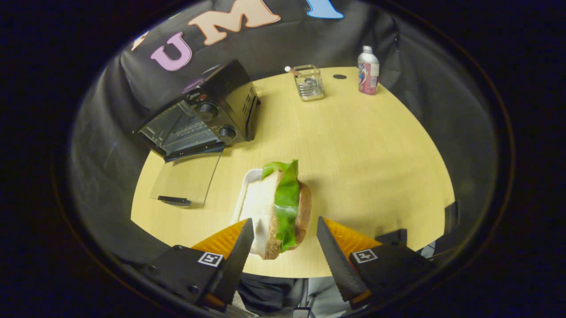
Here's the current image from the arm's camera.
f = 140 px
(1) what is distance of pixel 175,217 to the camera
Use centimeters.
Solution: 29.8
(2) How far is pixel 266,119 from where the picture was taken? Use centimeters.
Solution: 38.7
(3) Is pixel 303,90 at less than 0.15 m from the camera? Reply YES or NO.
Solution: NO
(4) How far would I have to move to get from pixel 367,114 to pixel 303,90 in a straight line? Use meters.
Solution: 0.196
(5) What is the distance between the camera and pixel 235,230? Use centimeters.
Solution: 11.5
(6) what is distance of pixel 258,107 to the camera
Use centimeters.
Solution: 42.9
